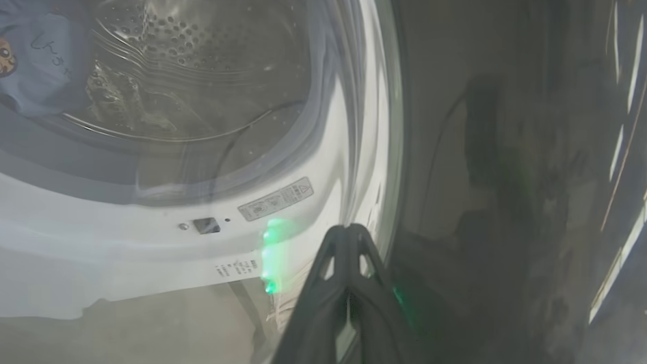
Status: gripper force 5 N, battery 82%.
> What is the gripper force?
5 N
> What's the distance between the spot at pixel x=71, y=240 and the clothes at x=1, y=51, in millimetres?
161 mm
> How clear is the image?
It is hazy and somewhat soft, with reflections across it.
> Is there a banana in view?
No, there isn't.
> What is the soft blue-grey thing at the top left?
It is a piece of fabric, likely a garment.
